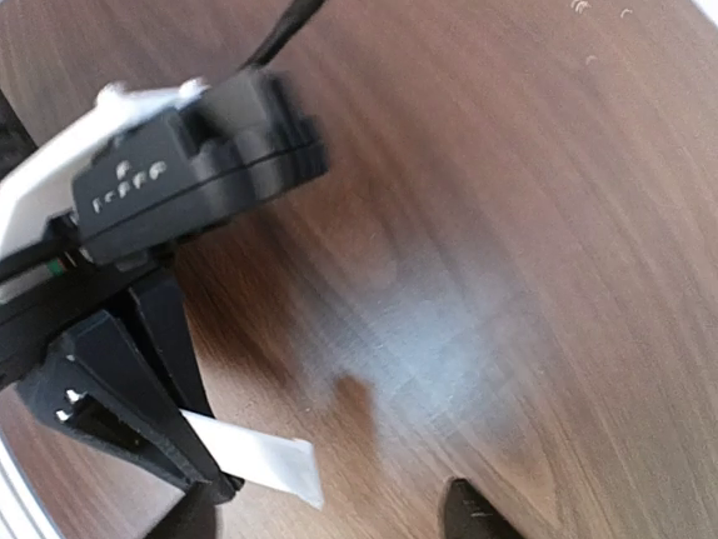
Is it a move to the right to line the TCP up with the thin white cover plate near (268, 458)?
No
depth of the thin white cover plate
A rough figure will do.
114 mm
